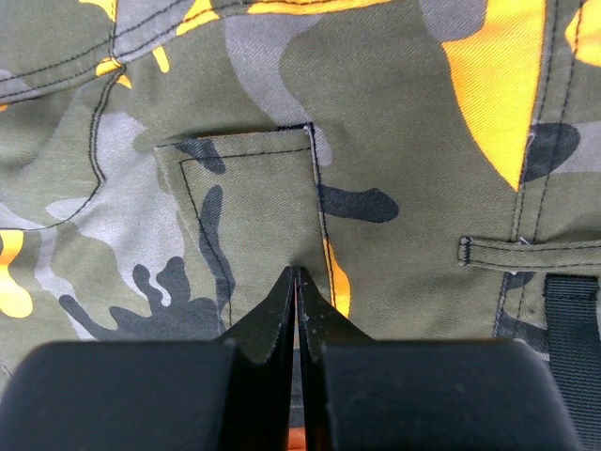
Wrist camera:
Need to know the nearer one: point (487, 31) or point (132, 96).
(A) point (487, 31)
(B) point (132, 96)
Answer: A
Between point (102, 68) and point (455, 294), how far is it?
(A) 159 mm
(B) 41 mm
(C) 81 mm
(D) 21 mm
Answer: A
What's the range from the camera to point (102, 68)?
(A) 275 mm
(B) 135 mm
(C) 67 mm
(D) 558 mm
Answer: B
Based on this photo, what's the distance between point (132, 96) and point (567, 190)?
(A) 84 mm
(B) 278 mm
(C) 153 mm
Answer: C
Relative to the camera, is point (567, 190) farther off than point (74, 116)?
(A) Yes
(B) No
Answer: B
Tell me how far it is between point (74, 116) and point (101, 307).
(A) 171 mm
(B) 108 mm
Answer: B
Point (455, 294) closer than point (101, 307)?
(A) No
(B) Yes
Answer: B
